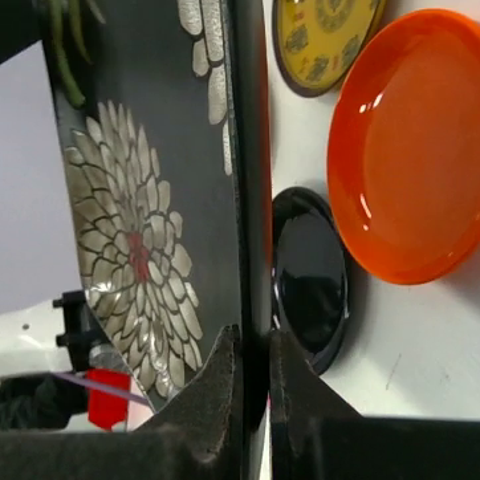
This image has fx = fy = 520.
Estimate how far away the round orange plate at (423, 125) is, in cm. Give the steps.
Actual size ≈ 14.4 cm
Edge pixels: (422, 11), (422, 281)
Apparent size = 281 − 11 = 270 px
Distance = focal length × actual size ÷ apparent size = 520 × 14.4 ÷ 270 = 27.7 cm
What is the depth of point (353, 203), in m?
0.34
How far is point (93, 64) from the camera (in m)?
0.21
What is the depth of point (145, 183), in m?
0.20
